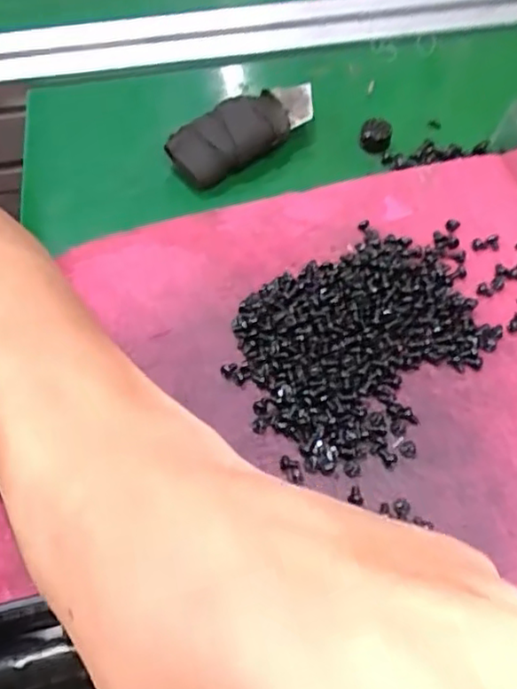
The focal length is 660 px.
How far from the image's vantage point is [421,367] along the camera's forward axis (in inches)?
9.69

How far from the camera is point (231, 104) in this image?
0.30m

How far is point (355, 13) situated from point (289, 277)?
0.19 metres

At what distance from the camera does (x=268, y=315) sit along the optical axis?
0.810 ft

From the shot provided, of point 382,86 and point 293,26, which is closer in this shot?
point 382,86

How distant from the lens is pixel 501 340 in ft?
0.82

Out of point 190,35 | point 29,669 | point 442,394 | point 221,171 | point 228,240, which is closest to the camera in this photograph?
point 29,669

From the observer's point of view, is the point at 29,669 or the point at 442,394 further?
the point at 442,394

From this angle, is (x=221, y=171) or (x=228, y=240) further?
(x=221, y=171)

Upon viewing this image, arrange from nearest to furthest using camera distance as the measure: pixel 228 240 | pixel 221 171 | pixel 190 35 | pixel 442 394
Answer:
pixel 442 394 < pixel 228 240 < pixel 221 171 < pixel 190 35

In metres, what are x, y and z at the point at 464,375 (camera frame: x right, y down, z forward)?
(0.075, 0.011, 0.245)

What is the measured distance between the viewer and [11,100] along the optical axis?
352mm

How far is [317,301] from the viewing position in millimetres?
249

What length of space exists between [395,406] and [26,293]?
0.13 metres

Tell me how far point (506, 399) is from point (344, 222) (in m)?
0.10

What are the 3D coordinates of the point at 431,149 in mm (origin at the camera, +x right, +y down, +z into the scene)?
(80, -90, 306)

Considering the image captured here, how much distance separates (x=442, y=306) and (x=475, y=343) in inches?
0.73

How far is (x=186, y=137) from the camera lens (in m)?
0.30

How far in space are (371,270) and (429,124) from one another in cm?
10.5

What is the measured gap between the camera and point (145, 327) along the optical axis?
0.831 ft

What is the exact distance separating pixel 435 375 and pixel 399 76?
6.57 inches

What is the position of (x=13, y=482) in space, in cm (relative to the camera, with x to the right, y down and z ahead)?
(-5.6, 3.1, 14.9)

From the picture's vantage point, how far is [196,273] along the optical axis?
0.26 m
